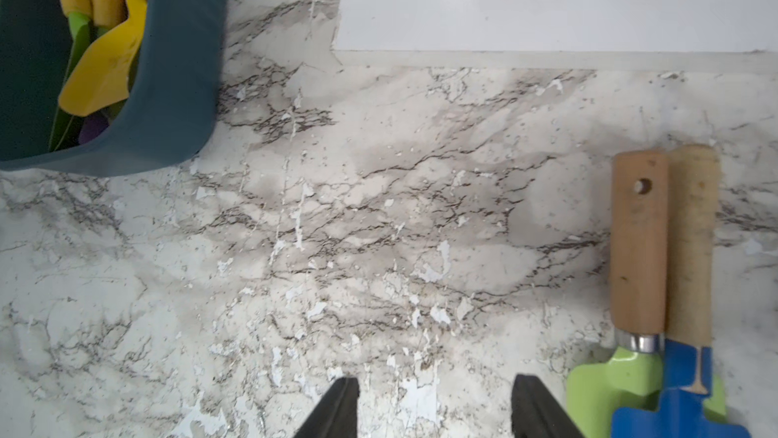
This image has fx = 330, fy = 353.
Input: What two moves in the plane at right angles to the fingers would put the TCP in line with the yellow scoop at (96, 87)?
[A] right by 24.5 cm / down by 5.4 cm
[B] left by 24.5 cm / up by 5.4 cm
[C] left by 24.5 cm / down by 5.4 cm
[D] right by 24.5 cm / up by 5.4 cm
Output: [B]
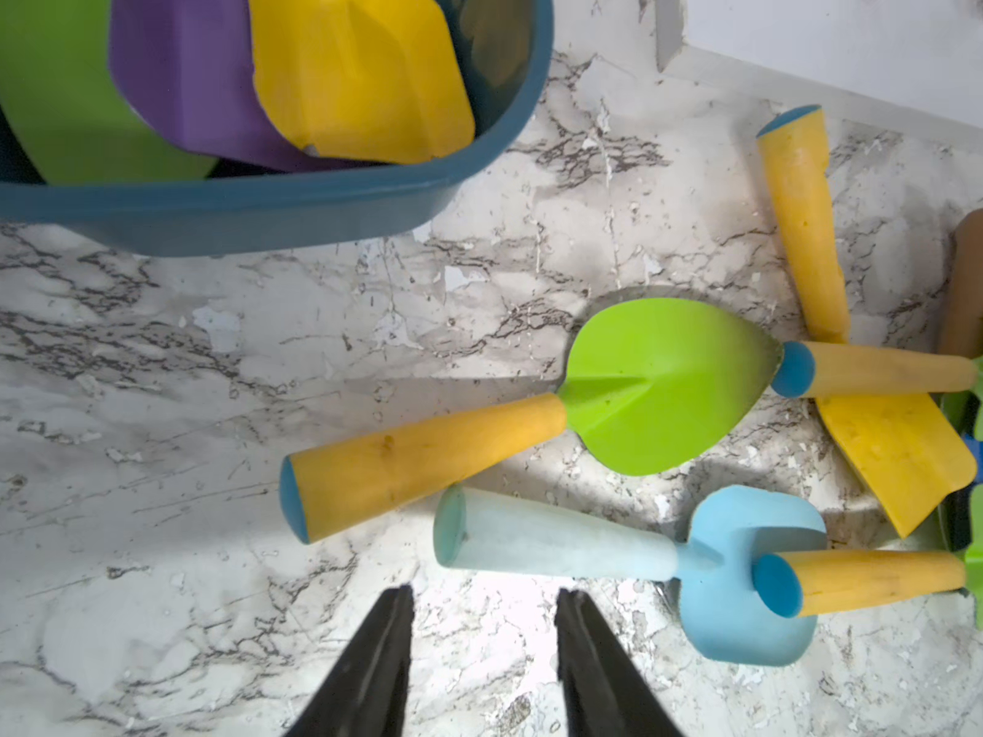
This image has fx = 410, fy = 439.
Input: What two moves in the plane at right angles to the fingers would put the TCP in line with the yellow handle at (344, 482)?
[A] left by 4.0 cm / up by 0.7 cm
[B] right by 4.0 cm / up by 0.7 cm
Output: [A]
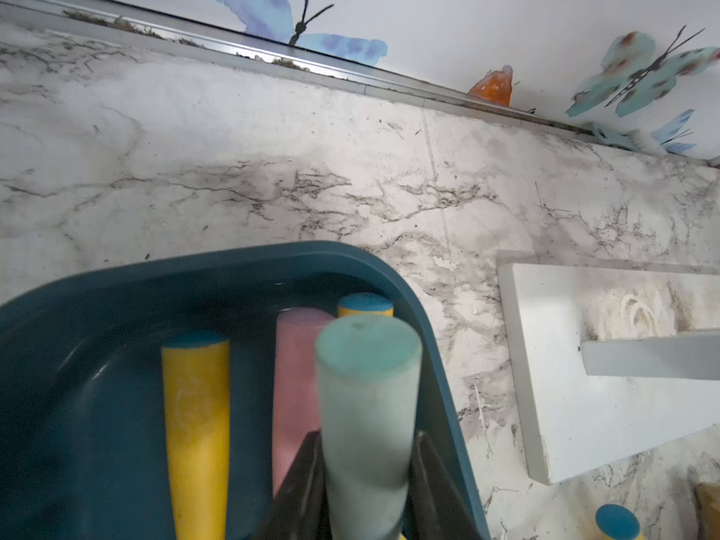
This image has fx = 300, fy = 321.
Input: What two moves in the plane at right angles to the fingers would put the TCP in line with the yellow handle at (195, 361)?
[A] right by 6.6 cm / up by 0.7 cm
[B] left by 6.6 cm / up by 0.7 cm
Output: [B]
